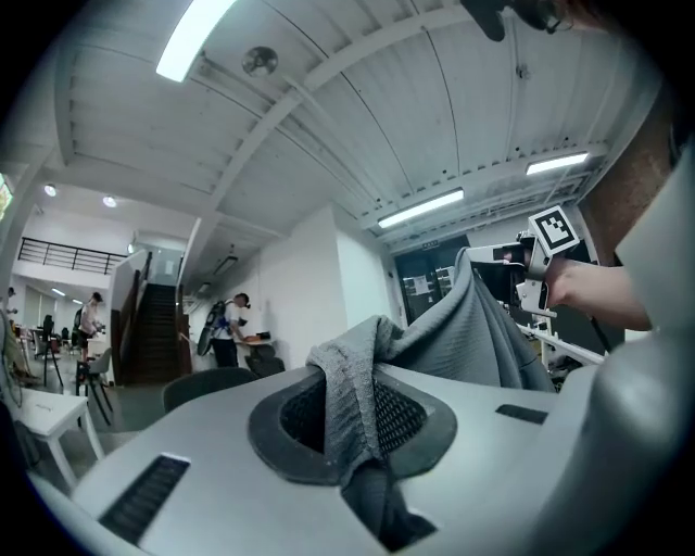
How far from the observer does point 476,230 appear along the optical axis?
3.279m

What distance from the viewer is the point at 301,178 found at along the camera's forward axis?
5.778ft

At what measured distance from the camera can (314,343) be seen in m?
2.079

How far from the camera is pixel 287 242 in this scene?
8.728 ft

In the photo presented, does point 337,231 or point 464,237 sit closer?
point 337,231

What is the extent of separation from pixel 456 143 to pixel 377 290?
234.8cm

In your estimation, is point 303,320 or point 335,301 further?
point 303,320

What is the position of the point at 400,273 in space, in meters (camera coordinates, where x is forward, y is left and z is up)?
(4.250, -1.400, 0.168)

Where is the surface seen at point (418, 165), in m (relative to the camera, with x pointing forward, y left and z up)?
(1.736, -0.897, 1.438)

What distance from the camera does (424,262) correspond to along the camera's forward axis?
12.979 feet

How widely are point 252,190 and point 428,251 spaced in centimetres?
393.3

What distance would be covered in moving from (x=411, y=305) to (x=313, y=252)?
2917 mm

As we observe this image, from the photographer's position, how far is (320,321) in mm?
2054

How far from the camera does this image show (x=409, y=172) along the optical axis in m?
1.842

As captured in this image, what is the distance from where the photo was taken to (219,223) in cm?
214.1

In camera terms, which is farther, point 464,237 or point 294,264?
point 464,237

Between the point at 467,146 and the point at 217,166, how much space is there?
9.378ft

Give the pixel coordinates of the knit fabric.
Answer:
(351,390)
